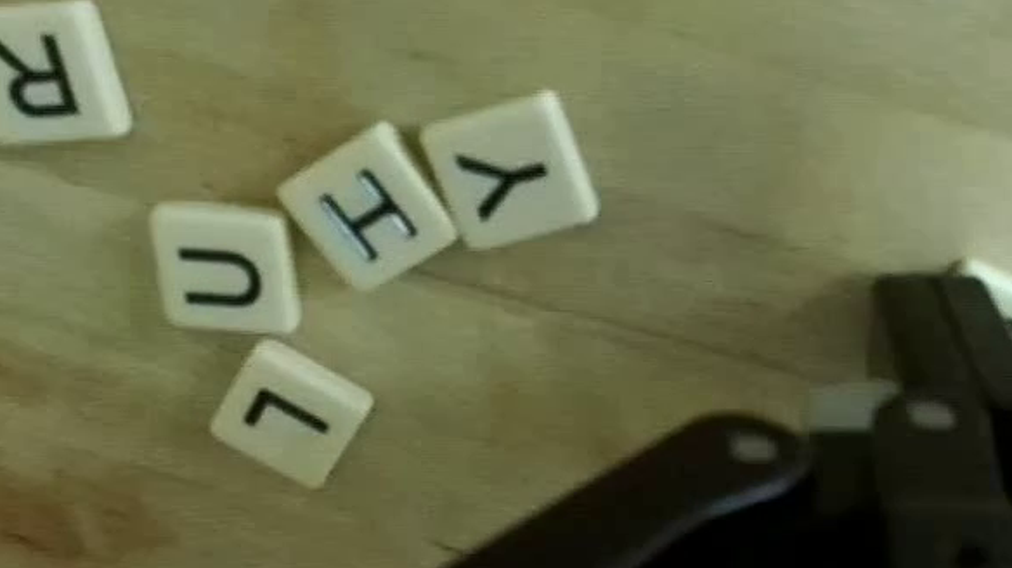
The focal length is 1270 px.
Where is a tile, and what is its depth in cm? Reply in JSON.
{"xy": [503, 153], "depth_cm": 16.6}
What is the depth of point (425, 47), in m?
0.17
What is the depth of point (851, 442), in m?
0.13
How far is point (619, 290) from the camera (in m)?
0.18
